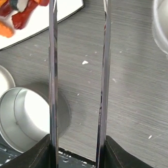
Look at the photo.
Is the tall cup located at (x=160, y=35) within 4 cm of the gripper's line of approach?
No
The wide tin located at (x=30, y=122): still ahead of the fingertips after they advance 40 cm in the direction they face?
No
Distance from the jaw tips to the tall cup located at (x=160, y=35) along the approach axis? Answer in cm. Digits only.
9.8
